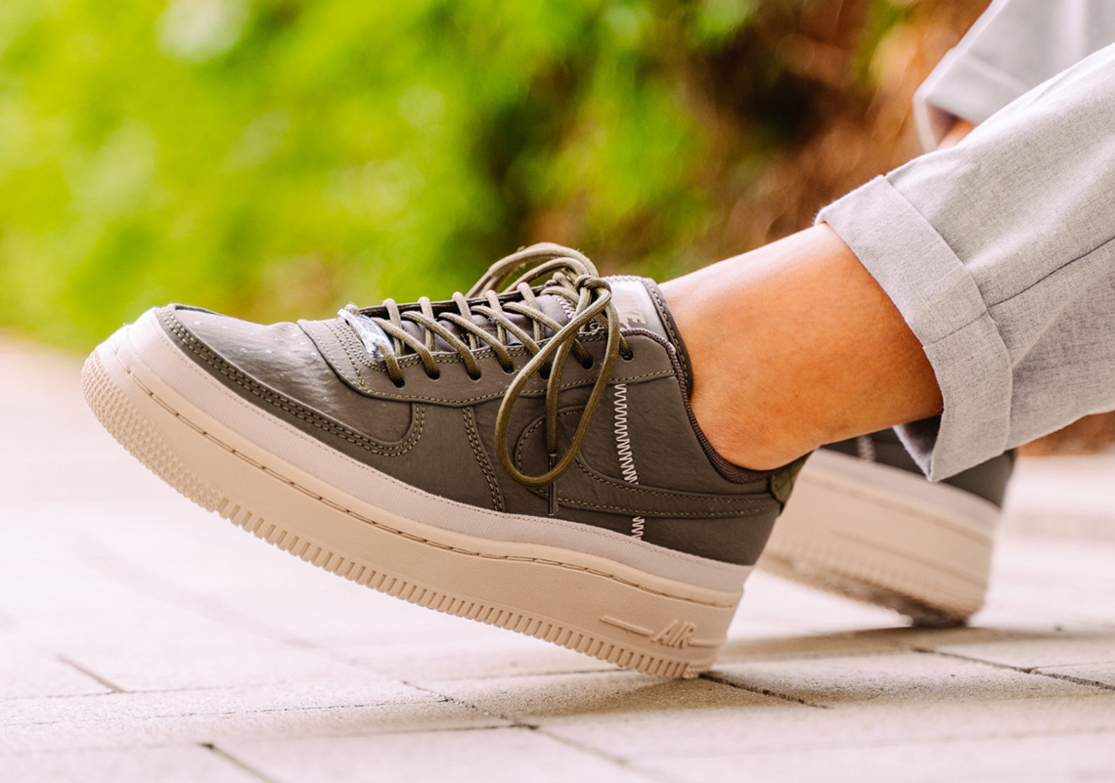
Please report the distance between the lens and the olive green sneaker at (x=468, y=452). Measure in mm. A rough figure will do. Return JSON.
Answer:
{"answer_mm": 666}
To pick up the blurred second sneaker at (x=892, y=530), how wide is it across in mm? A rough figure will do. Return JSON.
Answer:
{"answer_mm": 104}
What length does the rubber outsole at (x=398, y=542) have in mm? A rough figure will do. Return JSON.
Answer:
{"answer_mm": 258}
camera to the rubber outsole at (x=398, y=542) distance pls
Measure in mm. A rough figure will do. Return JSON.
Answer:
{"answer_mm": 652}
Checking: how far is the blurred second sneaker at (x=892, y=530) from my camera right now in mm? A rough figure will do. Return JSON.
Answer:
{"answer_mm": 845}
